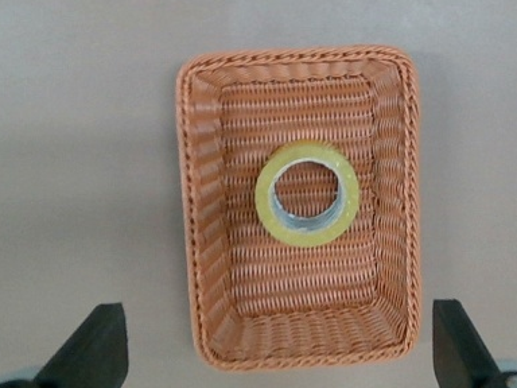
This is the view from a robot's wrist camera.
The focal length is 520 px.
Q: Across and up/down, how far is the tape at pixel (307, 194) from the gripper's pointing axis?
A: 7 millimeters right, 76 millimeters down
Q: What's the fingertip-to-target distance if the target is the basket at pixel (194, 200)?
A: 392 millimeters
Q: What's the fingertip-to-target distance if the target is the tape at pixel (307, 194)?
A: 438 millimeters
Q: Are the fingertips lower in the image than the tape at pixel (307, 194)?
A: yes
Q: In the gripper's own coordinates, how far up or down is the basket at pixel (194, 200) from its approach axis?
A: 65 millimeters down
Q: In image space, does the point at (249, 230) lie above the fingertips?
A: yes
